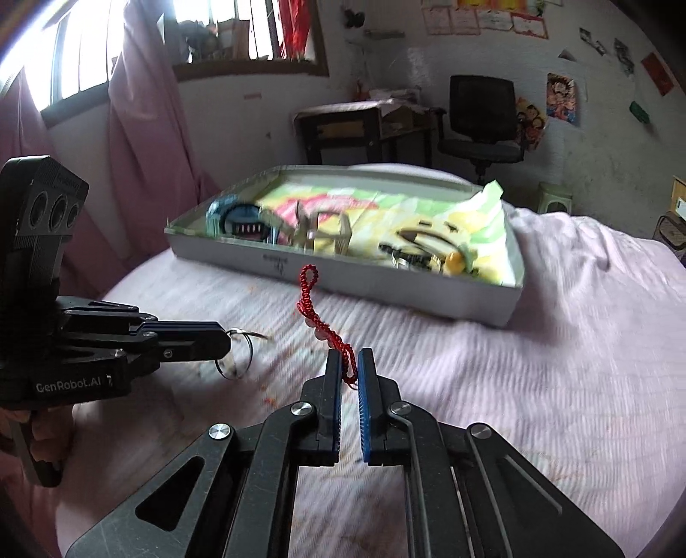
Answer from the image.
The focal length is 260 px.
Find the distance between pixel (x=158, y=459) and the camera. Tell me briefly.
The camera is separated from pixel (x=158, y=459) by 88 millimeters.
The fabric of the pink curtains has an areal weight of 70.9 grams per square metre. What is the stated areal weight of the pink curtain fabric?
70.9 grams per square metre
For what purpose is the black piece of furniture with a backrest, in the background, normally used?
It is normally used for sitting, typically at a desk.
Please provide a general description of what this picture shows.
The picture shows a room in which a gripper holds a red beaded item above a pale cloth-covered surface, with a second black gripper at the left and a tray of small objects behind.
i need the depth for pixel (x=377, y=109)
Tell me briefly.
The image puts pixel (x=377, y=109) at a depth of 800 millimeters.
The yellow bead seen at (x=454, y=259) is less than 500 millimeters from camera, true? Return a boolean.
true
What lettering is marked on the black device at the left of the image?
The device is marked with the lettering "GenRobot.AI" in a light colour.
